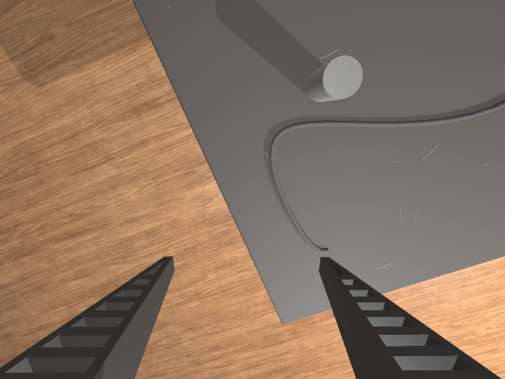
the cylinder at pixel 334,80 left-right relation to gripper: right
gripper translation to the point at 501,123: 12.5 inches right, 2.6 inches up, 7.4 inches forward
fingertip move to the point at 477,119: 11.2 inches right, 2.8 inches up, 7.4 inches forward
